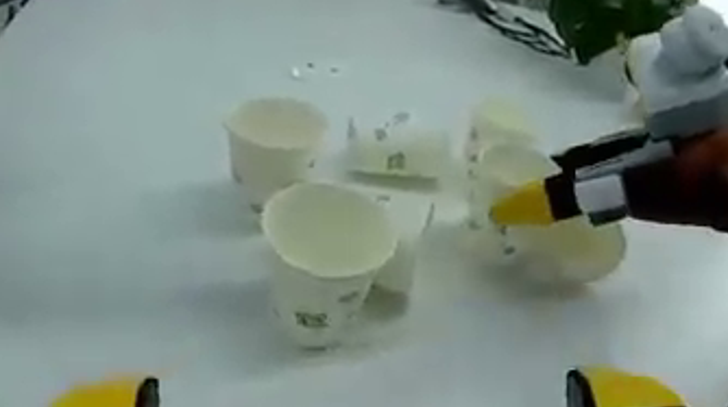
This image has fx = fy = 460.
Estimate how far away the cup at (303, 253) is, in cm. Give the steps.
Actual size ≈ 6.1 cm
Edges: (264, 231), (366, 289)
Size in pixels = sqrt((366 - 264)^2 + (289 - 231)^2) = 117 px
Distance = focal length * actual size / size in pixels = 460 * 6.1 / 117 = 24.0 cm
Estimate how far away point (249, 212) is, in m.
0.362
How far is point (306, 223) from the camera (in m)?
0.254
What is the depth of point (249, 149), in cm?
30.0
